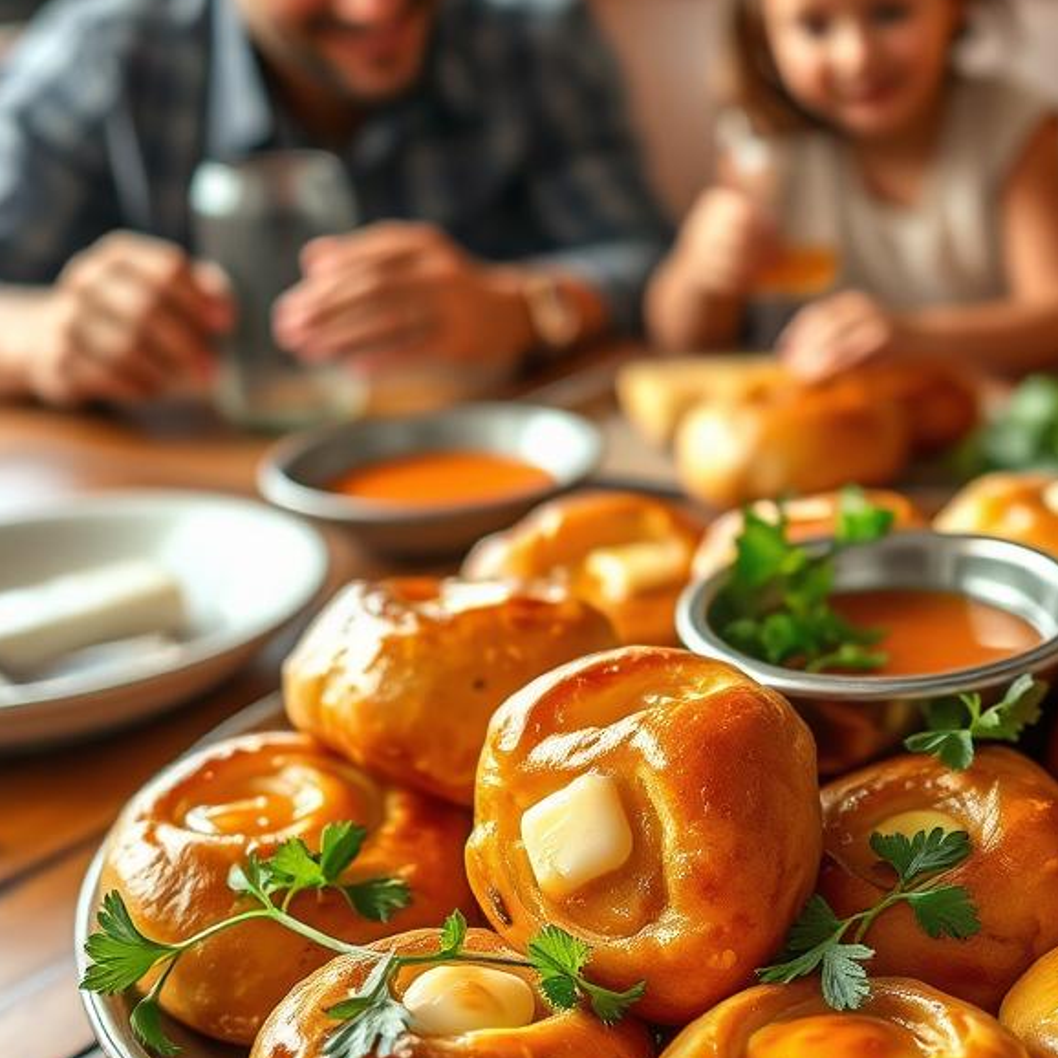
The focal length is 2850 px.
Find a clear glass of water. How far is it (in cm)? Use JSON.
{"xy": [262, 271], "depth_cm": 137.7}
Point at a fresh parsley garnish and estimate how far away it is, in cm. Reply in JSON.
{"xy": [271, 906], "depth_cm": 68.7}
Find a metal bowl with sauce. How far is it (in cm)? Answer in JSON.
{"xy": [899, 696], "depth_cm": 72.3}
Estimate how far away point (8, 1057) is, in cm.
76.1
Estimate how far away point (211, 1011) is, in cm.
70.2
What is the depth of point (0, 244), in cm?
169.9
